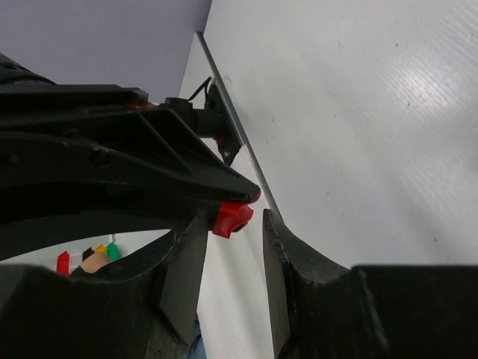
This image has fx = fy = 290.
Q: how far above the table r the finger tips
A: approximately 0.200 metres
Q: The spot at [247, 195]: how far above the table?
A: approximately 0.190 metres
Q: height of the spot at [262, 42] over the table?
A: approximately 0.000 metres
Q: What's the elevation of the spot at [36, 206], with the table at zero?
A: approximately 0.286 metres
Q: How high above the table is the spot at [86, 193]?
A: approximately 0.266 metres
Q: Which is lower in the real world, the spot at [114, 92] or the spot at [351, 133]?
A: the spot at [351, 133]
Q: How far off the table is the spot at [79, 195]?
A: approximately 0.269 metres
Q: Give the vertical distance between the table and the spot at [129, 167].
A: approximately 0.248 metres
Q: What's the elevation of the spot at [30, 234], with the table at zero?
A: approximately 0.290 metres
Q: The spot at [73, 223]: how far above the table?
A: approximately 0.273 metres
